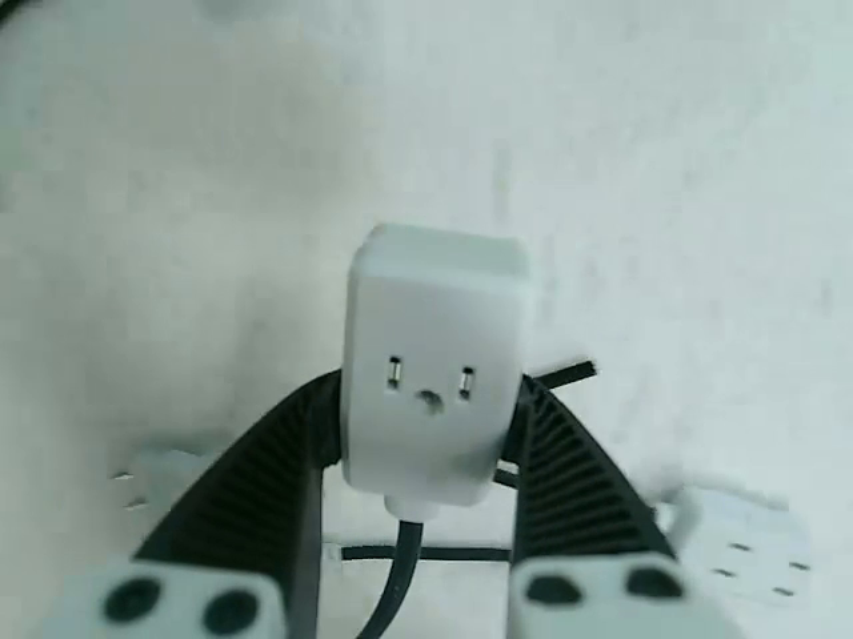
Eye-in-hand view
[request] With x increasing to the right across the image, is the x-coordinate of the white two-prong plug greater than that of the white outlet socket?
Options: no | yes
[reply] no
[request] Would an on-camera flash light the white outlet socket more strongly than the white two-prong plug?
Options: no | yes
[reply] yes
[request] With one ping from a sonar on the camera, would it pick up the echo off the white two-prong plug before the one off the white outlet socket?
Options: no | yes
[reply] no
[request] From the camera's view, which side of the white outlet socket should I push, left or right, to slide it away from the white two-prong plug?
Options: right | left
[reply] left
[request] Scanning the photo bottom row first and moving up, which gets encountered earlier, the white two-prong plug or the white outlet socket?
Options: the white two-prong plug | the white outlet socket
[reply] the white two-prong plug
